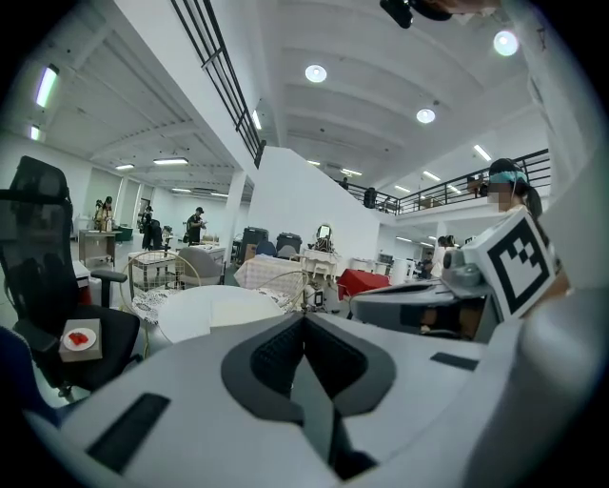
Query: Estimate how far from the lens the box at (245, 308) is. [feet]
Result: Roughly 1.5ft from the viewpoint.
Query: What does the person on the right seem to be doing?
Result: operating a hand-held gripper
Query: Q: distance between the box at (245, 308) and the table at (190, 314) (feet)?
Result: Close to 0.7ft.
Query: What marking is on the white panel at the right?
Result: a black-and-white square marker pattern
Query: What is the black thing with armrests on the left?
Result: an office chair
